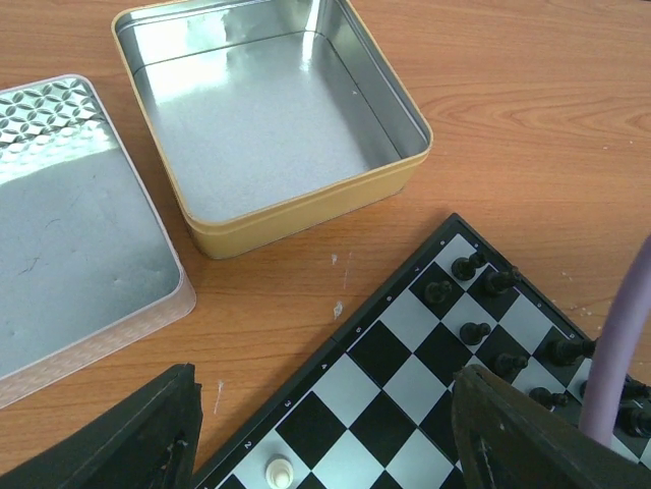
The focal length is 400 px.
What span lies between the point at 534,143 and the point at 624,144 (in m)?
0.105

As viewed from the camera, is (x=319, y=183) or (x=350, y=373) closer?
(x=350, y=373)

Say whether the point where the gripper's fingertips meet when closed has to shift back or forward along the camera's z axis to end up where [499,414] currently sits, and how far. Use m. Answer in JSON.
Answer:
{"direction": "back", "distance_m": 0.022}

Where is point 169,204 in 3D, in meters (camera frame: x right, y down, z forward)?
(-0.112, -0.030, 0.292)

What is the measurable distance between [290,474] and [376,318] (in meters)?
0.108

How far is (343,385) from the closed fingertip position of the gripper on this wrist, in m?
0.165

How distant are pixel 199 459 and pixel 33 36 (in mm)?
355

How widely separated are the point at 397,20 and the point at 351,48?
0.341 feet

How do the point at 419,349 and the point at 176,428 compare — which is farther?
the point at 419,349

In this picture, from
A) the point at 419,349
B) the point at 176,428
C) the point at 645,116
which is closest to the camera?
the point at 176,428

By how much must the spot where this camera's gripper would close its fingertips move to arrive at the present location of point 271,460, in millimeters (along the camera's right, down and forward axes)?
(-31, 89, 133)

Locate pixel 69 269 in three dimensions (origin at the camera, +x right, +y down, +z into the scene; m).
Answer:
(-0.167, 0.016, 0.260)

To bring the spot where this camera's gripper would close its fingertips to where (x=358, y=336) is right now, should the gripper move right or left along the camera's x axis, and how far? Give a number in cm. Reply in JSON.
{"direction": "right", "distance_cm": 2.3}

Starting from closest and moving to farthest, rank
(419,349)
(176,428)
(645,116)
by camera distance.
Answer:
1. (176,428)
2. (419,349)
3. (645,116)

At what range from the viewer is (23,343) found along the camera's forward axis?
241 millimetres

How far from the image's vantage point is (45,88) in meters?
0.261

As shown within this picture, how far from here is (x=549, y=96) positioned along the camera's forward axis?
40.5cm

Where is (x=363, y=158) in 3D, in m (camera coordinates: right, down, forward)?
(0.035, -0.073, 0.333)

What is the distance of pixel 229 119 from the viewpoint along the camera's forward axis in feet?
1.069

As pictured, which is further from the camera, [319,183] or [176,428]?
[319,183]

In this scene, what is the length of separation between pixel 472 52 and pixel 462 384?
0.411 m

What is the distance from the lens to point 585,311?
32.0 cm

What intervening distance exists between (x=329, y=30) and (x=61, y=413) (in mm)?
358

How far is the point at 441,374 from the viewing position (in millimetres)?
264

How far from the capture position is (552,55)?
43.0 cm

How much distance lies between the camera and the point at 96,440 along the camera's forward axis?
0.200ft

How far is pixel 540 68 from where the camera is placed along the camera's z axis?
1.375 feet
